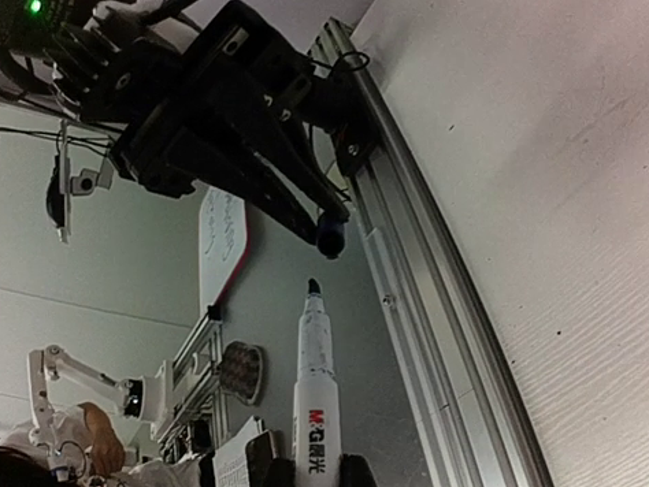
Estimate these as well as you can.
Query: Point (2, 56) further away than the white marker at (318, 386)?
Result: Yes
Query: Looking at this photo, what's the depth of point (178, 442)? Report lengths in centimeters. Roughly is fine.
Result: 99 cm
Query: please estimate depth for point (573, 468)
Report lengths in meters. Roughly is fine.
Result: 0.26 m
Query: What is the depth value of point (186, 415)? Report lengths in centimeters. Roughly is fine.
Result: 93 cm
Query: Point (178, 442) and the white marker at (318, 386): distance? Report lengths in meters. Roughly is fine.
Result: 1.05 m
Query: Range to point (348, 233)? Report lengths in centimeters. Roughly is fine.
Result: 55 cm
